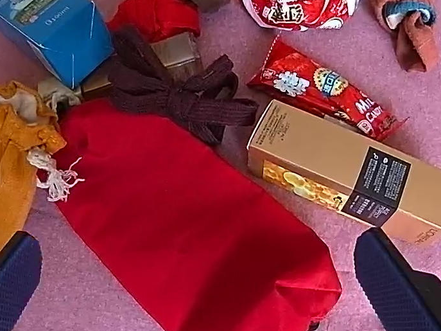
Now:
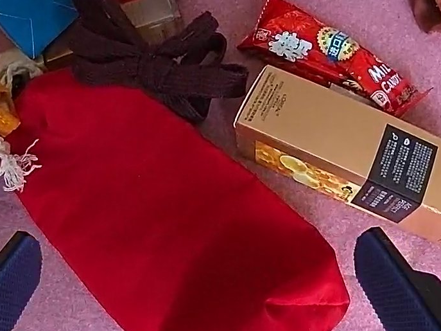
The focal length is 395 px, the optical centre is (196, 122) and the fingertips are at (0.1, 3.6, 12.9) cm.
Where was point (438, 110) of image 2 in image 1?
[415, 135]
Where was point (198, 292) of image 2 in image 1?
[217, 283]
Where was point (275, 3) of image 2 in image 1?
[278, 47]
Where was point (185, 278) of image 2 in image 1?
[206, 273]
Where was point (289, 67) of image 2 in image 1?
[290, 101]
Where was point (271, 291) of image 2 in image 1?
[278, 277]
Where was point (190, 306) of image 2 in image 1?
[211, 295]
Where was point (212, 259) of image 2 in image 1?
[229, 256]
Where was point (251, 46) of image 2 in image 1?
[258, 83]
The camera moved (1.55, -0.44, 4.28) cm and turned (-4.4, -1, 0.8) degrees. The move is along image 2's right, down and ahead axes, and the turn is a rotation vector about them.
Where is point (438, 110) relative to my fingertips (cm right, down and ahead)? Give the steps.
Same point in image 1: (415, 135)
Lens distortion: too large to triangulate
Estimated depth ≈ 19.6 cm
Right of the camera ≈ 13.9 cm
Down from the camera ≈ -0.7 cm
Offset = (right, down, depth) - fingertips = (13.9, -0.7, 19.6) - (0.1, 3.6, 12.9) = (13.8, -4.3, 6.7) cm
Would the fingertips close on that exact spot? no
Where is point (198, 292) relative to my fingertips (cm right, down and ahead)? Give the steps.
Same point in image 1: (217, 283)
Lens distortion: noticeable, but triangulation still works here
Without the rotation = (217, 283) rotated by (4.4, 1, -0.8) degrees = (225, 248)
Parallax in y = 248 - 292 = -44 px
Pixels from centre = 248 - 122 = 126 px
Depth = (focal length * move down - pixels from centre * move ahead) / parallax = (395 * (-0.44) - 126 * 4.28) / (-44) = (-173.8 - 539.28) / (-44) = -713.08 / (-44) = 16.2 cm
Right of the camera ≈ 0.1 cm
Down from the camera ≈ 7.4 cm
Offset = (right, down, depth) - fingertips = (0.1, 7.4, 16.2) - (0.1, 3.6, 12.9) = (0.0, 3.8, 3.3) cm
Would the fingertips close on that exact spot? no
